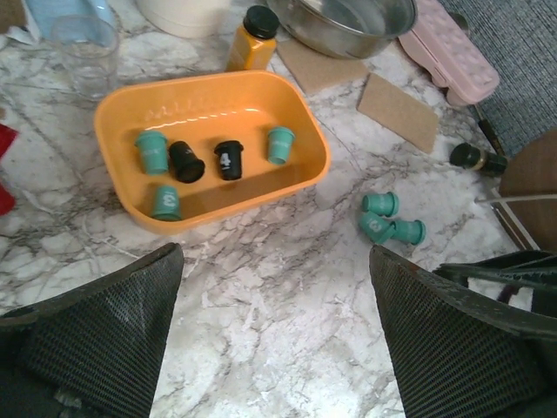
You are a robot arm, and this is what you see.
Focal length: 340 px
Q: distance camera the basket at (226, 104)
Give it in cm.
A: 44.6 centimetres
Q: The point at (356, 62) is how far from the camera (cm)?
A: 59.1 centimetres
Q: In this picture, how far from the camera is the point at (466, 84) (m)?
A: 0.607 metres
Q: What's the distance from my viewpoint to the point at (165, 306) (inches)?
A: 4.9 inches
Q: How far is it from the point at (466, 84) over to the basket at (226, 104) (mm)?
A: 445 millimetres
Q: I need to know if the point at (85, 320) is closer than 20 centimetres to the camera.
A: Yes
